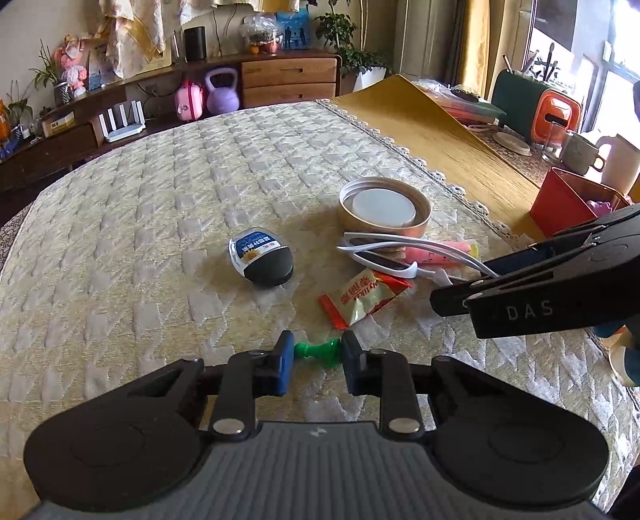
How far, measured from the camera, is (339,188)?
29.7 centimetres

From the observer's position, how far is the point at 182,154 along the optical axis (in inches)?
14.00

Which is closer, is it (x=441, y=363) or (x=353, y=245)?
(x=441, y=363)

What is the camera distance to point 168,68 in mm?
1239

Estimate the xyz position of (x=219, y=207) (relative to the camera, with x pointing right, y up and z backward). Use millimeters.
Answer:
(-93, 57, -271)

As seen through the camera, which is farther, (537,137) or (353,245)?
(537,137)

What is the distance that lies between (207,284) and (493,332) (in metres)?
0.182

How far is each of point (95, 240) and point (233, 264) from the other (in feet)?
0.518

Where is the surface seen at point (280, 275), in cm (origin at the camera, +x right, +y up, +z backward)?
(-2.5, -0.6, -20.2)

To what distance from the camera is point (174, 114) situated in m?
1.444

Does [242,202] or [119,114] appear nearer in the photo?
[242,202]

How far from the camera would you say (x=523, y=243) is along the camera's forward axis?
0.245 m

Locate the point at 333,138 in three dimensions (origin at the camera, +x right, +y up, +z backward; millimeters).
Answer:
(23, 179, -392)

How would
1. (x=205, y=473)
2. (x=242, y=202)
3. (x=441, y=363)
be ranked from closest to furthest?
1. (x=205, y=473)
2. (x=441, y=363)
3. (x=242, y=202)

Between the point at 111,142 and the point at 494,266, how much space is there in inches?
71.89

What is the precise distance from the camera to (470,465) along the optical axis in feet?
0.144

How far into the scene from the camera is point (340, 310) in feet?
0.606

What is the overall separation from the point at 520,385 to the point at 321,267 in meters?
0.165

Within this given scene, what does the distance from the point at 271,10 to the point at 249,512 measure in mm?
1893

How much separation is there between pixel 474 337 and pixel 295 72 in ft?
5.205

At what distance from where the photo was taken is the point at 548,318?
85mm

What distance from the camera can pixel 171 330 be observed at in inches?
6.95

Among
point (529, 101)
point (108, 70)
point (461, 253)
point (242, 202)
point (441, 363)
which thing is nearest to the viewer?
point (441, 363)
